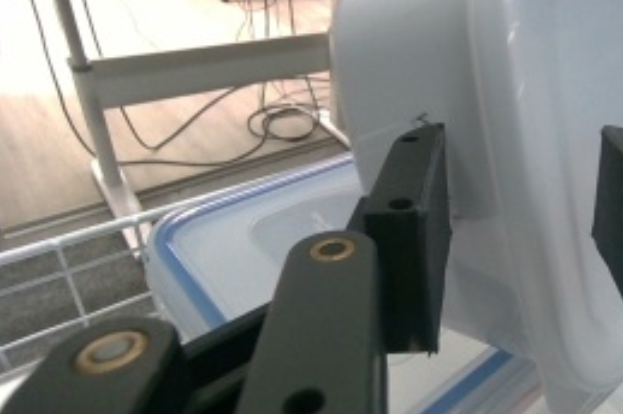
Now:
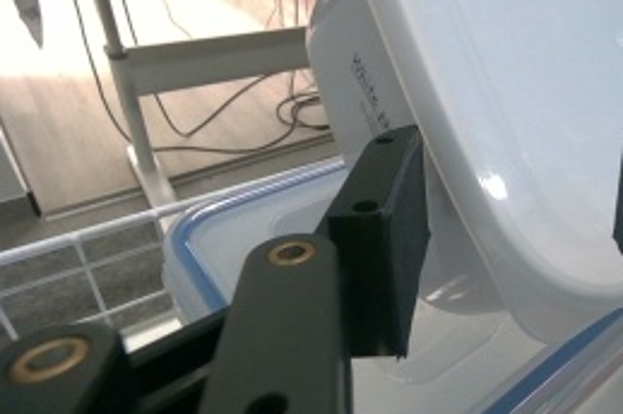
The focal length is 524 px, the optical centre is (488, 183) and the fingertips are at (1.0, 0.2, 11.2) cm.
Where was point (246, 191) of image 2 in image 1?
[224, 196]
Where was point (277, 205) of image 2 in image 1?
[254, 209]
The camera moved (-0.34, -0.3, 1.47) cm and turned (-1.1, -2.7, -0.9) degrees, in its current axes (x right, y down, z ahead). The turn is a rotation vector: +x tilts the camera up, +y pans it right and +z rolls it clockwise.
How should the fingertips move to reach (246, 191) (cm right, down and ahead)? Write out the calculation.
Same point in image 1: (224, 196)
Lens distortion: small
Without the rotation = (224, 196) rotated by (1.1, 2.7, 0.9) degrees = (254, 182)
Disparity in y = 182 - 191 = -9 px, too small to triangulate
Depth ≈ 18.5 cm
Right of the camera = (x - centre x) · depth / focal length = (246 - 488) · 18.5 / 524 = -8.5 cm
Down from the camera = (y - centre y) · depth / focal length = (191 - 183) · 18.5 / 524 = 0.3 cm
From the fingertips = (right, down, depth) - fingertips = (-8.5, 0.3, 18.5) - (1.0, 0.2, 11.2) = (-9.5, 0.1, 7.3) cm
Between the fingers? no
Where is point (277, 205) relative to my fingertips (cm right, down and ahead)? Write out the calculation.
Same point in image 1: (254, 209)
Lens distortion: small
Without the rotation = (254, 209) rotated by (1.1, 2.7, 0.9) degrees = (283, 195)
Disparity in y = 195 - 205 = -10 px
Pixels from centre = 195 - 183 = 12 px
Depth = (focal length · move down - pixels from centre · move ahead) / disparity = (524 · (-0.3) - 12 · 1.47) / (-10) = (-157.2 - 17.64) / (-10) = -174.84 / (-10) = 17.5 cm
Right of the camera = (x - centre x) · depth / focal length = (277 - 488) · 17.5 / 524 = -7.0 cm
Down from the camera = (y - centre y) · depth / focal length = (205 - 183) · 17.5 / 524 = 0.7 cm
From the fingertips = (right, down, depth) - fingertips = (-7.0, 0.7, 17.5) - (1.0, 0.2, 11.2) = (-8.0, 0.5, 6.3) cm
Between the fingers? no
